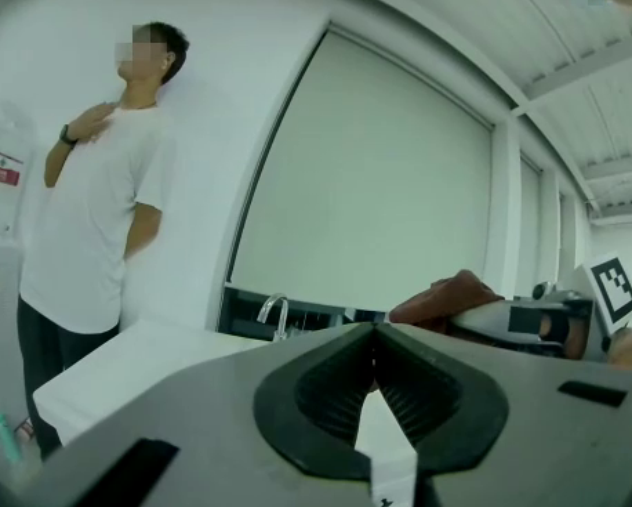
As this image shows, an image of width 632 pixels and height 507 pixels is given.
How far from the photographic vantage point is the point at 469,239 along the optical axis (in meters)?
1.145

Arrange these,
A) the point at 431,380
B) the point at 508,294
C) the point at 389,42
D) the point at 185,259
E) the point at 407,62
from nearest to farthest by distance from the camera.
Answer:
the point at 431,380, the point at 185,259, the point at 389,42, the point at 407,62, the point at 508,294

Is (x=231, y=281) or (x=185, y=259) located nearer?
(x=185, y=259)

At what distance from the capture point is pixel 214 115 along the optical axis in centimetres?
68.8

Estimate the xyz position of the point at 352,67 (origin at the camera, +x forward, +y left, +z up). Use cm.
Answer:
(93.5, -15.8, 109.8)

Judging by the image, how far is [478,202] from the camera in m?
1.155

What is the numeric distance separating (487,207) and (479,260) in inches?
16.40

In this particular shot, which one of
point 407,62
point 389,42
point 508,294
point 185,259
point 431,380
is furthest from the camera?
point 508,294

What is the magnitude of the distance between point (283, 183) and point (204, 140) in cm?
36.9

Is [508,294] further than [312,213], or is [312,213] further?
[508,294]

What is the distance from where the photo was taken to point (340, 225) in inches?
38.34

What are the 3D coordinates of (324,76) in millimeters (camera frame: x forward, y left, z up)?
(915, 1, 961)

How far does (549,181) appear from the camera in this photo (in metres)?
1.281

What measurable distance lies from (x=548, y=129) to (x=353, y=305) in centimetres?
230.9

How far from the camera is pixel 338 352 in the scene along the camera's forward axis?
85mm

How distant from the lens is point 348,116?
95.4cm

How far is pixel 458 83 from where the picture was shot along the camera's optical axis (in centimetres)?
94.2

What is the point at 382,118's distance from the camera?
0.988 m

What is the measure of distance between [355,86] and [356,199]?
0.684m

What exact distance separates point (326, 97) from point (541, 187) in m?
2.490

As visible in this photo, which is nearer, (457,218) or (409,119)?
(409,119)

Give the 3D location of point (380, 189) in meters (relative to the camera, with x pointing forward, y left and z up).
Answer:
(1.004, -0.325, 0.328)

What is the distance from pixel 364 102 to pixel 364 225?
71.0 centimetres
